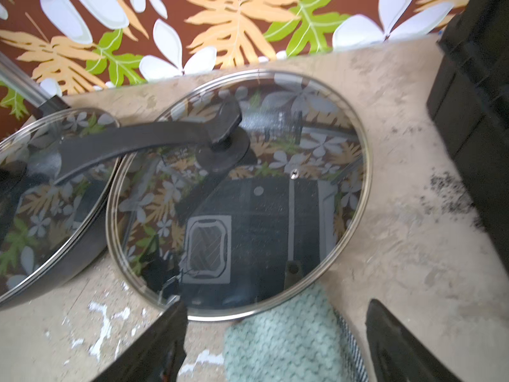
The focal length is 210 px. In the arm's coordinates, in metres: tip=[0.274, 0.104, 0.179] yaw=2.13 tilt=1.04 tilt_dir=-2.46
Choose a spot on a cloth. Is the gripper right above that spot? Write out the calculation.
Cloth: at (284, 340)
Going straight down, the gripper lands at: (303, 326)
Error right in the picture ≈ -0.020 m
Error up in the picture ≈ -0.011 m
Picture right, in the arm's axes = (cos(yaw), sin(yaw)) = (cos(2.13), sin(2.13)) = (-0.531, 0.848)
Picture up, in the arm's axes = (-sin(yaw), cos(yaw)) = (-0.848, -0.531)
Move = error right * picture right + error up * picture up = -0.020 * (-0.531, 0.848) + (-0.011) * (-0.848, -0.531) = (0.020, -0.011) m
Goal = tip + move = (0.274, 0.104) + (0.020, -0.011) = (0.294, 0.093) m
Length of the move = sqrt(0.020^2 + (-0.011)^2) = 0.023 m
Lined up (within 0.02 m)? 0.023 >= 0.02, so no
